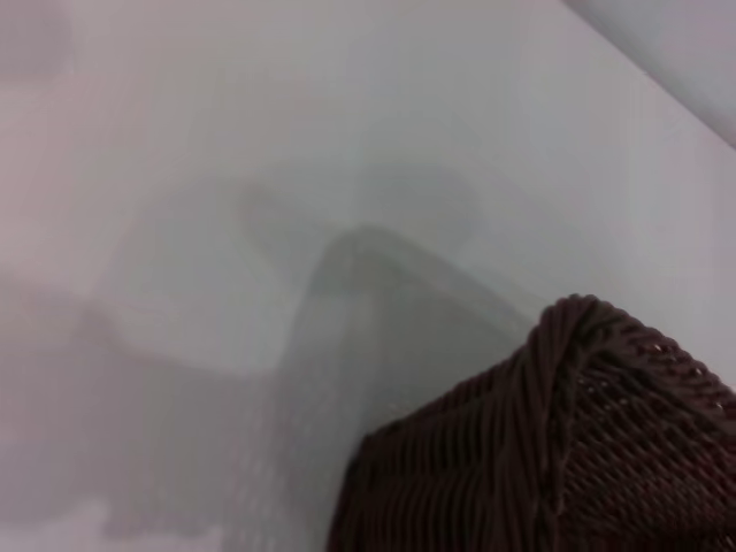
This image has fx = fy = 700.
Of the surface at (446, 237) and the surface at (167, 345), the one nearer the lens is the surface at (167, 345).
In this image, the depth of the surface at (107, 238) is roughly 20.6 cm.
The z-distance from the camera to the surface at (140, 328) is 20.9 cm.
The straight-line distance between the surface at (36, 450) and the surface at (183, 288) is 6.1 cm.
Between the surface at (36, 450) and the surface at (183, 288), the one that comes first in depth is the surface at (36, 450).
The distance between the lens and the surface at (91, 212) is 20.4 cm.
